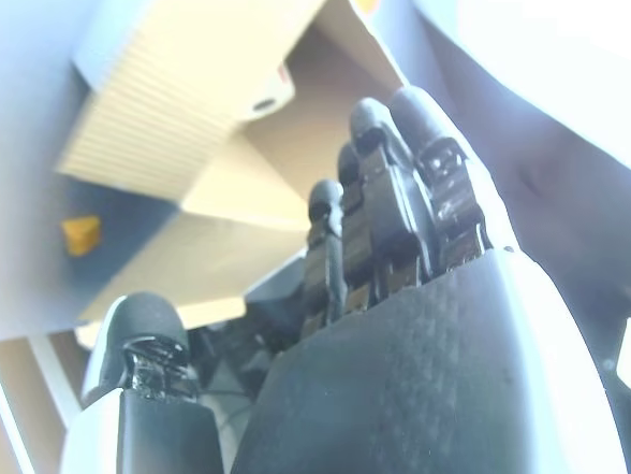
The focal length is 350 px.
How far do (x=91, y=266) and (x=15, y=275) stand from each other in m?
0.07

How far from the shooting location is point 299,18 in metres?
0.17

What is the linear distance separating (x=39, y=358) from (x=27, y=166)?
519 mm

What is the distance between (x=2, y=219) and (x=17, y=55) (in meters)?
0.15

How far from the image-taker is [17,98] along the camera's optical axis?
0.880 feet

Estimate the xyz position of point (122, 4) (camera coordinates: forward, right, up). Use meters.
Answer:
(0.238, -0.123, 0.149)

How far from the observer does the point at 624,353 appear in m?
0.32

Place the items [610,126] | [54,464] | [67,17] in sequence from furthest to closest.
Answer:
[54,464], [610,126], [67,17]

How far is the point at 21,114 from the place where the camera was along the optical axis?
27.8 cm

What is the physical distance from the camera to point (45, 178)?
1.066 ft

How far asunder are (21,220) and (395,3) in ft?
1.47

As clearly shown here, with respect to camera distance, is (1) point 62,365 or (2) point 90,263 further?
(1) point 62,365

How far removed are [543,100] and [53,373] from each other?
88.0cm

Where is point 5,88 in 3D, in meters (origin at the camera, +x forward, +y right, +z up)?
(0.260, -0.216, 0.103)

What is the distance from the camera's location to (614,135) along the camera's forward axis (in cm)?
37.1

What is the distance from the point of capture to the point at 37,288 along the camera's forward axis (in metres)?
0.41

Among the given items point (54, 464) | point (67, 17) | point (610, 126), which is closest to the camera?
point (67, 17)

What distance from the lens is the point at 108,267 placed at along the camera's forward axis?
0.45 metres

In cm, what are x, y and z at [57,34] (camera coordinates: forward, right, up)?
(25.5, -17.7, 13.9)

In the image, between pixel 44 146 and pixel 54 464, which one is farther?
pixel 54 464

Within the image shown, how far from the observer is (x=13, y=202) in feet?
1.06

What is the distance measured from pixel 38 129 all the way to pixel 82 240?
12.0 centimetres
